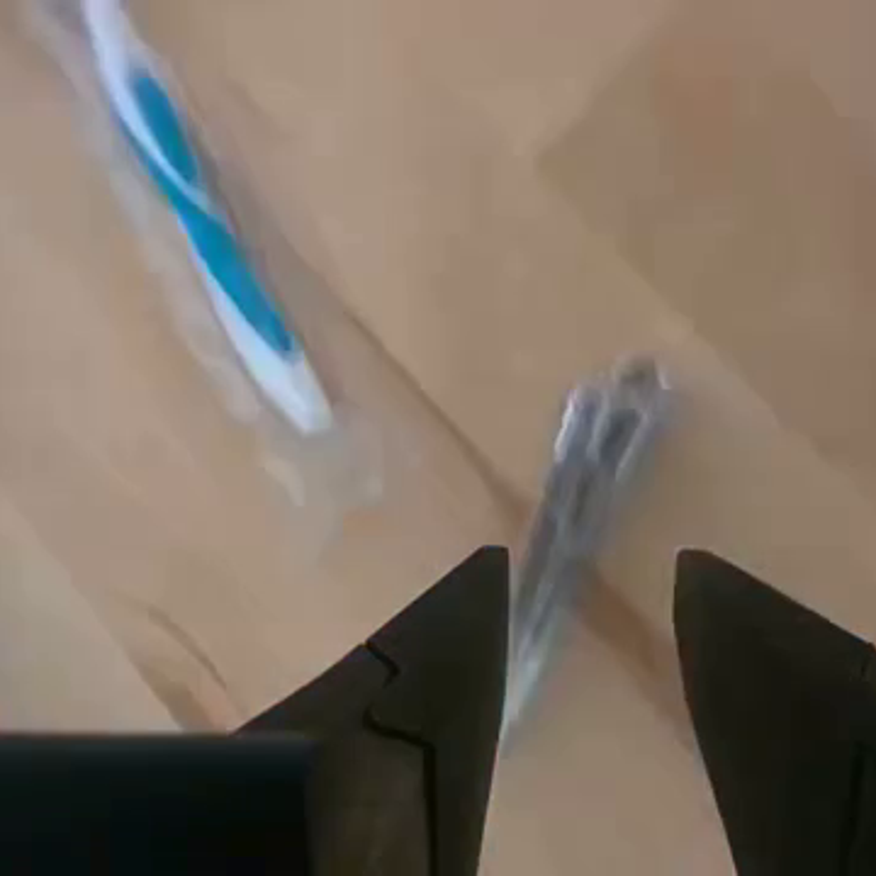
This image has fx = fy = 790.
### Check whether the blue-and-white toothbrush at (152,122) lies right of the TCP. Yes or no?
No.

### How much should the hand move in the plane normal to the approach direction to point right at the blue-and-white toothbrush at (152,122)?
3.7 inches left and 2.4 inches up.

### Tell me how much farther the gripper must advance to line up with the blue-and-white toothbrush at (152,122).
3.5 inches.

